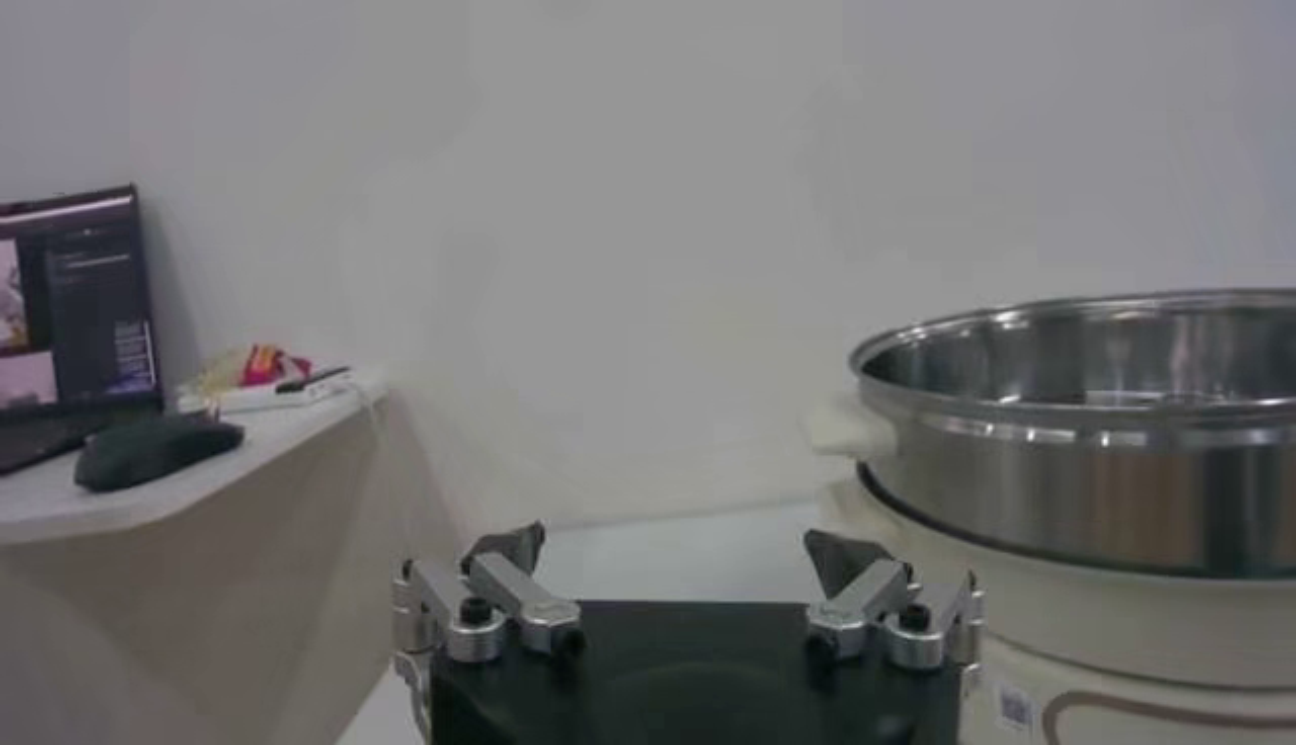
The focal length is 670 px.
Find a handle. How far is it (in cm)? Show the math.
Pixel: (843, 428)
Opposite edges: (802, 427), (892, 427)
Span in the image = 892 - 802 = 90 px
Actual span ≈ 5.2 cm
Distance from the camera = focal length · actual span / span in the image = 670 · 5.2 / 90 = 38.7 cm
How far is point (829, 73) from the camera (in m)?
0.64
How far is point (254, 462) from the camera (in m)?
0.53
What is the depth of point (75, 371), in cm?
75.3
